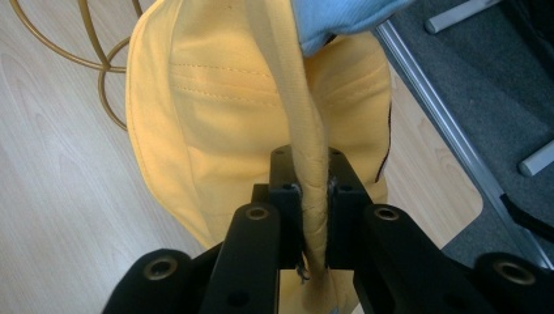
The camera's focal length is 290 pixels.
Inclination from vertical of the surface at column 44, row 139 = 90 degrees
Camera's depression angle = 74 degrees
